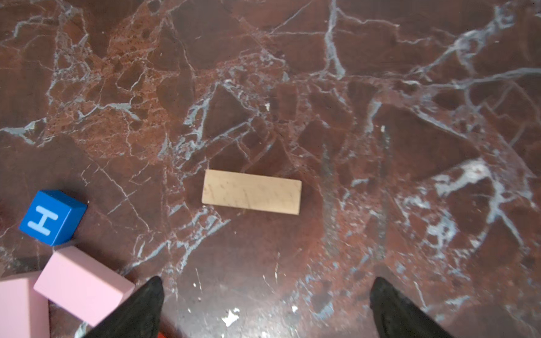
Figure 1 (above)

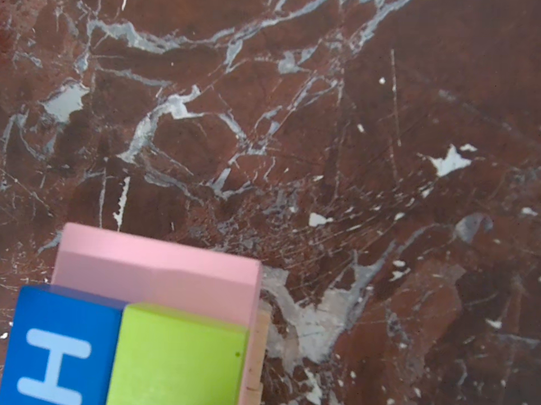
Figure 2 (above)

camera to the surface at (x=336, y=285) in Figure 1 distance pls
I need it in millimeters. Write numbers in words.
One hundred seventy-three millimetres
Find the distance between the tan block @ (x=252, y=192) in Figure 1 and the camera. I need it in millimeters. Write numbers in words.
One hundred sixty-one millimetres
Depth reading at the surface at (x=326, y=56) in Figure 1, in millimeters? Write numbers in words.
One hundred eighty-nine millimetres
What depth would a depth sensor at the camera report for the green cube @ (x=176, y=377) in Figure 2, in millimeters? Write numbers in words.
Eighty-three millimetres
